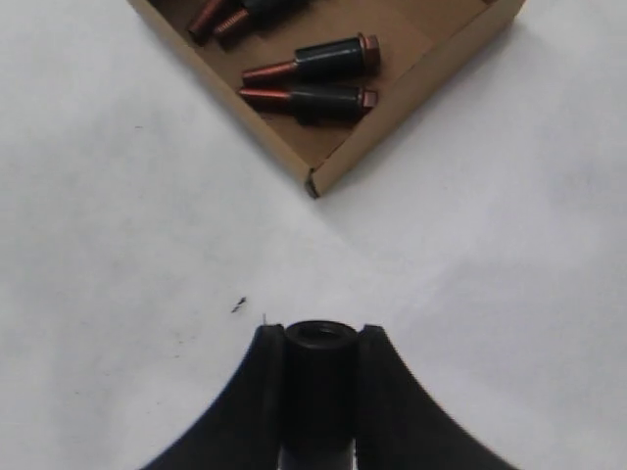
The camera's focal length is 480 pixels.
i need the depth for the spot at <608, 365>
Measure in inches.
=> 9.5 in
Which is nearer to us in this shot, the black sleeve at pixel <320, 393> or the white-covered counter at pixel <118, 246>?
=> the black sleeve
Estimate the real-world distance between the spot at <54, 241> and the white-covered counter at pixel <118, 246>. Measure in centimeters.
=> 3.7 cm
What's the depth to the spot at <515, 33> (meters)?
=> 0.276 m
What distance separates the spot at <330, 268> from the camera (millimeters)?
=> 258 mm
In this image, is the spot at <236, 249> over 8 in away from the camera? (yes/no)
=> yes
